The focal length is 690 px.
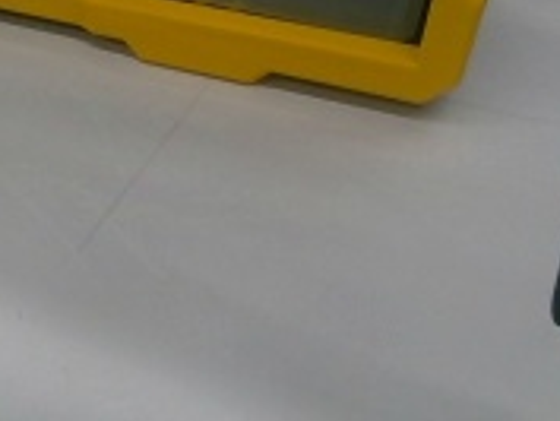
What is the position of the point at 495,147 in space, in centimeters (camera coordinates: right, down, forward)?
(7.6, -2.4, 26.6)

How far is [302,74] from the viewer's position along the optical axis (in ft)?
0.887

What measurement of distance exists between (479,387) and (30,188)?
144 mm

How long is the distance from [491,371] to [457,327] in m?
0.015

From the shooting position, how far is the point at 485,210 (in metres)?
0.237

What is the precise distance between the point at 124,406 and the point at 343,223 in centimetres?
9.3

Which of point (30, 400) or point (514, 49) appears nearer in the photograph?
point (30, 400)

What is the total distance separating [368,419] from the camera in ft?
0.562

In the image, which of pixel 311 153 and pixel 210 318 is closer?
pixel 210 318

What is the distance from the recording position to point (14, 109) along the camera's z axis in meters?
0.250

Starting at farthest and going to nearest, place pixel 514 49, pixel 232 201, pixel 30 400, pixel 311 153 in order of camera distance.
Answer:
pixel 514 49 → pixel 311 153 → pixel 232 201 → pixel 30 400

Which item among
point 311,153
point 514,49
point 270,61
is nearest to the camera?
point 311,153

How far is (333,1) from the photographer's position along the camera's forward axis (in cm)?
26.3

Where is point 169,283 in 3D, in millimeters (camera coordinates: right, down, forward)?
(-32, 21, 195)

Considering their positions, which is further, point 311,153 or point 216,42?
point 216,42

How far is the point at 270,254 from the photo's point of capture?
0.685ft

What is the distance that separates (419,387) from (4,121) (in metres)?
0.168

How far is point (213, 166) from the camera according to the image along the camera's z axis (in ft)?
0.781

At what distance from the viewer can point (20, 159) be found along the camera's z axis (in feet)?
0.746

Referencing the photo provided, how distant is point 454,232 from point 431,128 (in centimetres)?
5.8

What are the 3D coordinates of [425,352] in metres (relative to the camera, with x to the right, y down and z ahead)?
(0.036, 0.036, 0.189)

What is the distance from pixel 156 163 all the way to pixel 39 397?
0.320 ft

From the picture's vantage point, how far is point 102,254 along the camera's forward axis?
19.9 cm
